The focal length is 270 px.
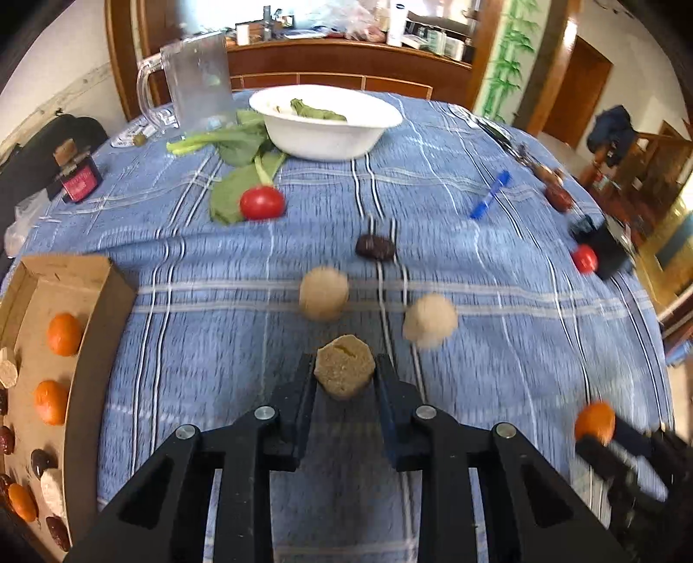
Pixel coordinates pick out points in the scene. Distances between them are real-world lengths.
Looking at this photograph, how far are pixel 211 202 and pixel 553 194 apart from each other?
389 mm

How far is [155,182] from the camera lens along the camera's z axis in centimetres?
22.0

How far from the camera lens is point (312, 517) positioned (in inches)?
3.75

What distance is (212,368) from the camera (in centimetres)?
13.1

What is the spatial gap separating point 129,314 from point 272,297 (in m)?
0.111

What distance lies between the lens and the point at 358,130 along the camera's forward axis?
0.652 feet

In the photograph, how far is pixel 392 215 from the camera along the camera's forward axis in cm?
20.7

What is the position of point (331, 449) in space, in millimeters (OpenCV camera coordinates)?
(-7, 79, 116)

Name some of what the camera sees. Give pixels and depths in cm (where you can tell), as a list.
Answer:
- cardboard tray [100, 303]
- dark date [376, 247]: 17.0 cm

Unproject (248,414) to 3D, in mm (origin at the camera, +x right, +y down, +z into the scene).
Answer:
(-32, 40, 77)

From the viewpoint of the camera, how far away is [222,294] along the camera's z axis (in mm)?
155

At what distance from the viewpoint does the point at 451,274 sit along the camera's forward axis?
176 mm

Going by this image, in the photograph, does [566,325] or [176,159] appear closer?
[566,325]

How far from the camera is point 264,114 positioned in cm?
19.4

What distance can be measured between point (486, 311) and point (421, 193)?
12.1 cm

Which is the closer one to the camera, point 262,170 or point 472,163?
point 262,170

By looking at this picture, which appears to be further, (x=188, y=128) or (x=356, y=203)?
(x=188, y=128)

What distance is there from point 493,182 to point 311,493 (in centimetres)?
32.7
